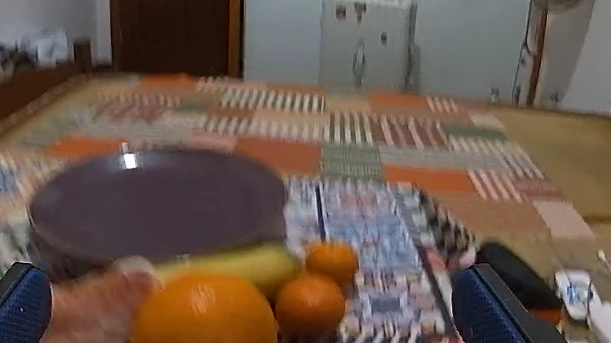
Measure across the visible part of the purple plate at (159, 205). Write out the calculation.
Physical size ≈ 19.2 cm
Opposite edges: (31, 223), (285, 186)
Size in the image = √((285 − 31)² + (223 − 186)²) = 257 px
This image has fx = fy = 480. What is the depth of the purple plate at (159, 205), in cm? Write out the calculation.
Distance = focal length × physical size ÷ size in the image = 480 × 19.2 ÷ 257 = 35.9 cm
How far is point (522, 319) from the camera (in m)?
0.081
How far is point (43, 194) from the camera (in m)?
0.349
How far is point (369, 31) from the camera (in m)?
1.809
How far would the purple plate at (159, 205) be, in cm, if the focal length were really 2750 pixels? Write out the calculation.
Distance = focal length × physical size ÷ size in the image = 2750 × 19.2 ÷ 257 = 205.4 cm
